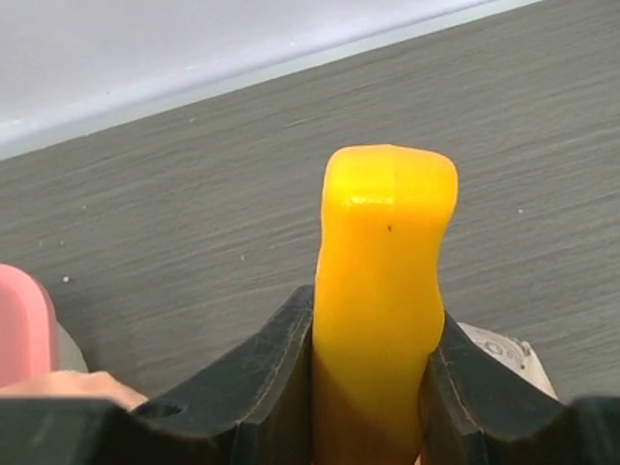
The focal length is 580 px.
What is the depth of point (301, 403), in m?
0.106
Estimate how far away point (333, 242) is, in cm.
9.3
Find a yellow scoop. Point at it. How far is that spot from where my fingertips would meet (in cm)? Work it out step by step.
Where the fingertips would meet: at (367, 309), depth: about 14.9 cm
Yellow scoop: at (391, 195), depth: about 9.0 cm
Ahead = object depth - fingertip depth = 9.0 - 14.9 = -5.9 cm
Right of the fingertips: about 0.5 cm
Down from the fingertips: about -2.5 cm
Distance = sqrt(ahead^2 + right^2 + down^2) = sqrt((-5.9)^2 + 0.5^2 + (-2.5)^2) = 6.4 cm
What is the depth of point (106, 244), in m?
0.456
